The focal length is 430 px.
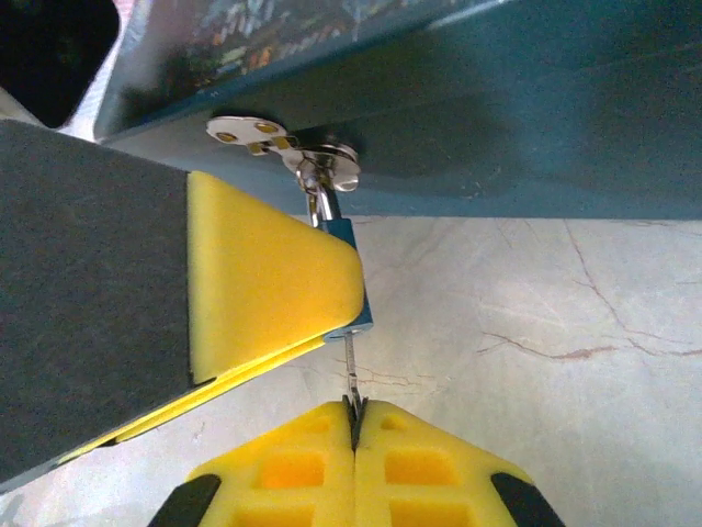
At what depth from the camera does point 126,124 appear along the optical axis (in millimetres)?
118

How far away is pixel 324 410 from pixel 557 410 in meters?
0.053

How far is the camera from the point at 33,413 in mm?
60

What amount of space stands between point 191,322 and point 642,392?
88mm

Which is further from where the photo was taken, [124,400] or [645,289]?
[645,289]

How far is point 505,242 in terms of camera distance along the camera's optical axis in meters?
0.115

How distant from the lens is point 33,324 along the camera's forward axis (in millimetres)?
62

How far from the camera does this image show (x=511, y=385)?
10.4 centimetres

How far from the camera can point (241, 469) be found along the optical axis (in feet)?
0.216

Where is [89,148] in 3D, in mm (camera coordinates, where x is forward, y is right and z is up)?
(68, -41, 19)

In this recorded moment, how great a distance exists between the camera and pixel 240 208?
76 mm

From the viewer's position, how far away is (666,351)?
8.5cm

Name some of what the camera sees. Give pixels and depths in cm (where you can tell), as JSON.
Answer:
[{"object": "tiny blue padlock", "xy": [362, 313], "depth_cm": 9.7}, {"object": "small silver key", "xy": [351, 372]}, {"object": "starry-night box", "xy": [516, 110], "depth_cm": 6.6}]

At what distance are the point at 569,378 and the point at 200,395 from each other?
0.083 meters

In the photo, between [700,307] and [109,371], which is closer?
[109,371]

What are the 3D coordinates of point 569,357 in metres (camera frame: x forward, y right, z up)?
(0.097, 0.051, -0.021)

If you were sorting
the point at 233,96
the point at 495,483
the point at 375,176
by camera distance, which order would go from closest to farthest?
1. the point at 495,483
2. the point at 233,96
3. the point at 375,176

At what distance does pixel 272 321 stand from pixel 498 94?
0.052 meters
